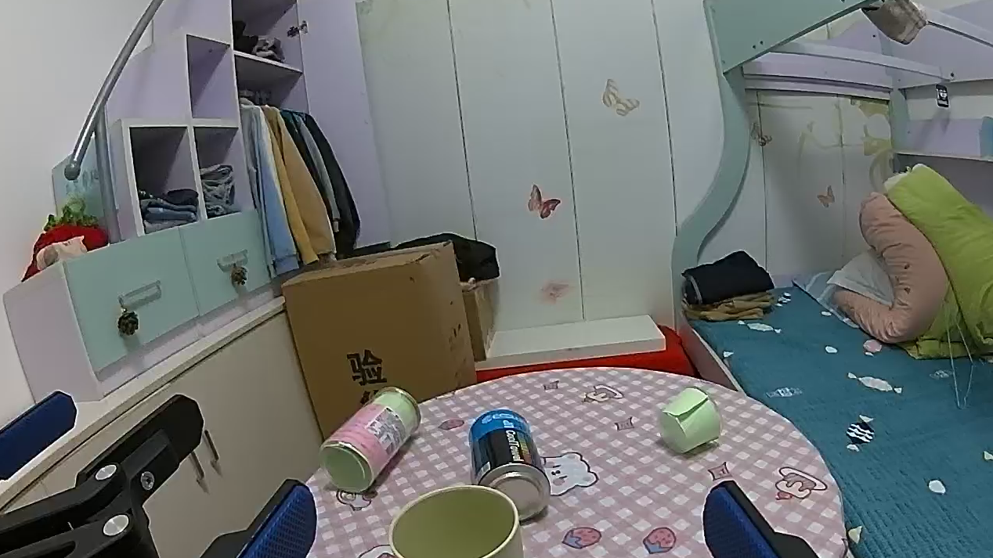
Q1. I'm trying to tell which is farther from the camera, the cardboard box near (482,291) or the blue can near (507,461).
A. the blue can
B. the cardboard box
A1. B

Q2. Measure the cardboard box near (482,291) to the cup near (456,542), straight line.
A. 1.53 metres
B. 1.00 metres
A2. A

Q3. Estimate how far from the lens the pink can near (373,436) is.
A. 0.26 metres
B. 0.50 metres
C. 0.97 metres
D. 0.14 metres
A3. B

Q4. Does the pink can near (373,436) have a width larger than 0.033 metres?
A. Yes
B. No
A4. A

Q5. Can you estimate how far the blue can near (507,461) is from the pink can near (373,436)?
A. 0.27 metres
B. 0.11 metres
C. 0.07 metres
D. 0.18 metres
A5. D

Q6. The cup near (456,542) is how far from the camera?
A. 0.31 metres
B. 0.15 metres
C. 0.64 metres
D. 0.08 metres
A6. A

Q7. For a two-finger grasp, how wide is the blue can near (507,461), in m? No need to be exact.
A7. 0.06 metres

